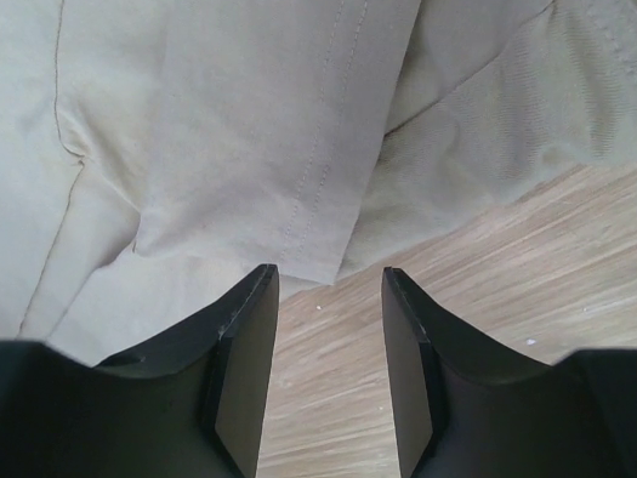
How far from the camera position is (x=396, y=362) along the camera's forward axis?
0.119 metres

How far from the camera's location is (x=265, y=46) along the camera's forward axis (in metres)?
0.165

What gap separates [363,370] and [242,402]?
17.7 cm

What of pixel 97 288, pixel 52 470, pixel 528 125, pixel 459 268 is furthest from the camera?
pixel 97 288

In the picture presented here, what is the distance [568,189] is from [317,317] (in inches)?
5.58

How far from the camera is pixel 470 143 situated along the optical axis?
15.2cm

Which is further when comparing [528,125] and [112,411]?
[528,125]

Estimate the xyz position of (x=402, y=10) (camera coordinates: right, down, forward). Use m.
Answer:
(0.025, -0.069, 0.138)

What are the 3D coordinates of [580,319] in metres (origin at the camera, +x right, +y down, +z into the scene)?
(0.104, 0.032, 0.184)

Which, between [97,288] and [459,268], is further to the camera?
[97,288]

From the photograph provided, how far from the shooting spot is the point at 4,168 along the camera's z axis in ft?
0.938

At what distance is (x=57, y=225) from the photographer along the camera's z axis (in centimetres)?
30.2

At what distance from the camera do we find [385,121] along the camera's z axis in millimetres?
162

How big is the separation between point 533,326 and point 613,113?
100mm

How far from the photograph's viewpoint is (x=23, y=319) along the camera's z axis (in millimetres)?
433

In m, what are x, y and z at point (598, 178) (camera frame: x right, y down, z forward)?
(0.090, -0.019, 0.147)

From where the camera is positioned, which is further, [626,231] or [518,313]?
[518,313]

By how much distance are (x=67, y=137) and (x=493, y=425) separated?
24.4cm

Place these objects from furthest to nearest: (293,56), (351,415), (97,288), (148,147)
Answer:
(97,288)
(351,415)
(148,147)
(293,56)

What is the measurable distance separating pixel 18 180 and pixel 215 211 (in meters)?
0.164

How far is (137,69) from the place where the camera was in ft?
0.630

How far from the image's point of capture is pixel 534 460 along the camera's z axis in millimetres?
46

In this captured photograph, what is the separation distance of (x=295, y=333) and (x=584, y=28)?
0.666 feet
